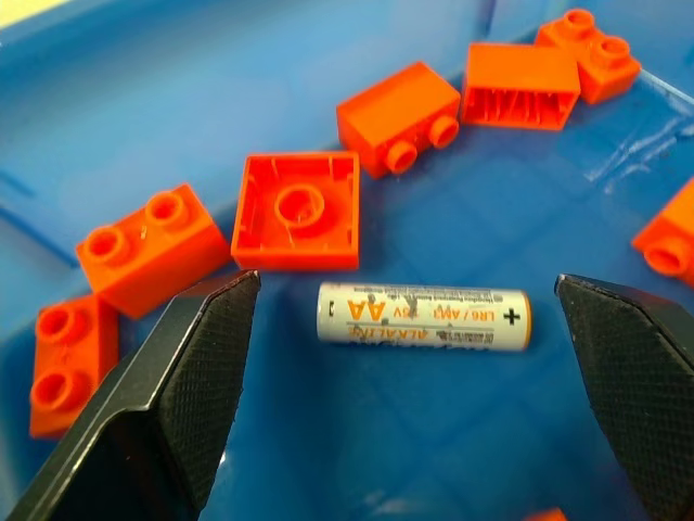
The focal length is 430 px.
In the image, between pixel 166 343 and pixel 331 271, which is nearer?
pixel 166 343

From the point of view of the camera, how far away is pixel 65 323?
0.333ft

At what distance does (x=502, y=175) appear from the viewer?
12.8 cm

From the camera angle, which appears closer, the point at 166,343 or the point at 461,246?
the point at 166,343

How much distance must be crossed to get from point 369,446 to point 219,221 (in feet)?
0.232

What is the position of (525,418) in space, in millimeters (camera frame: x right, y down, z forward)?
(42, 36, 97)

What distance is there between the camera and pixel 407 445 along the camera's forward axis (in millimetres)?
96

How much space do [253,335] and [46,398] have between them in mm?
46

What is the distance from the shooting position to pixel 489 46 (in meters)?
0.133

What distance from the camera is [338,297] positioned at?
0.103 m

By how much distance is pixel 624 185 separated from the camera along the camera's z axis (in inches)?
4.91

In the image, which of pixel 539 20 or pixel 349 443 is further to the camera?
pixel 539 20

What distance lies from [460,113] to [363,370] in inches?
3.45

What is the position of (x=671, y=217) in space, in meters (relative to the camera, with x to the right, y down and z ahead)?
(0.079, -0.010, 0.102)

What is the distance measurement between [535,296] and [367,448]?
57 mm

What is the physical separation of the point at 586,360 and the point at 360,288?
5.1 centimetres

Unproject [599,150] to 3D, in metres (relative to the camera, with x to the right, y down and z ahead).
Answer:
(0.079, -0.034, 0.131)

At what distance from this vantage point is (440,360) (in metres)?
0.104

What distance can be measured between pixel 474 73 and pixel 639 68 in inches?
2.12

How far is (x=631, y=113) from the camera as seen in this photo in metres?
0.136

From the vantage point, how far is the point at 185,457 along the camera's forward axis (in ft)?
0.203

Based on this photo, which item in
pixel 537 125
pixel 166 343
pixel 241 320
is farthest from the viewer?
pixel 537 125

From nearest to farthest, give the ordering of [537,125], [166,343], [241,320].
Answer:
1. [166,343]
2. [241,320]
3. [537,125]
